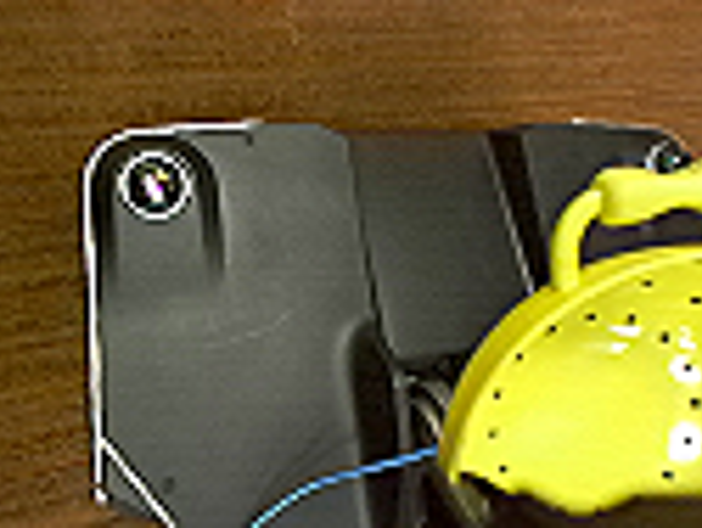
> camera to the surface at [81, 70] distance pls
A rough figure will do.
About 54 centimetres
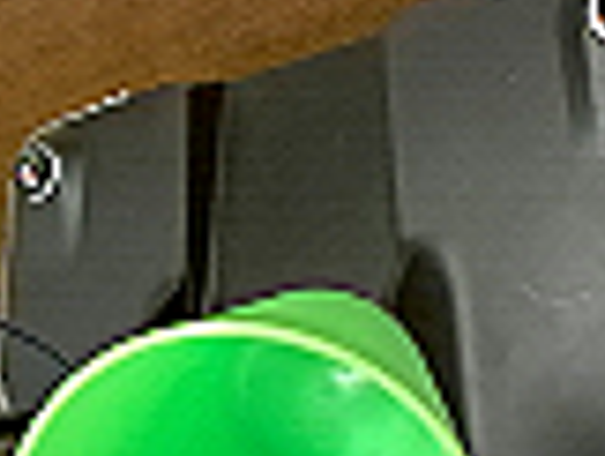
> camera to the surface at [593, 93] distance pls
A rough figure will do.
About 41 centimetres
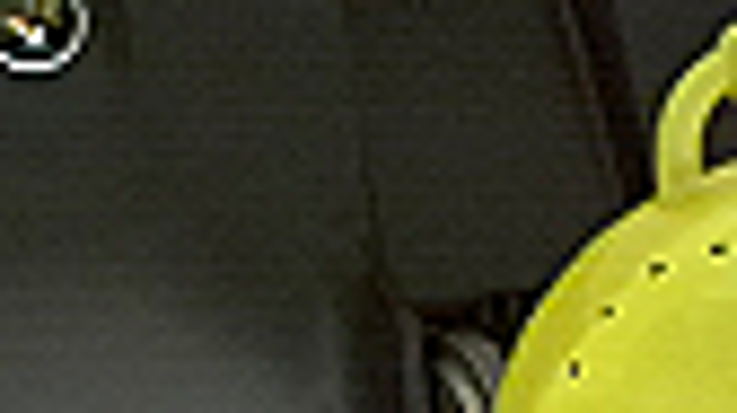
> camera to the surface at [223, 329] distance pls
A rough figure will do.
About 41 centimetres
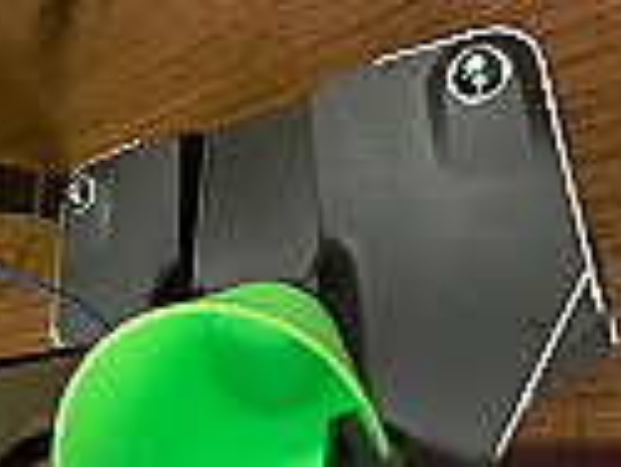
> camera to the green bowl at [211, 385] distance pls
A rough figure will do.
About 18 centimetres
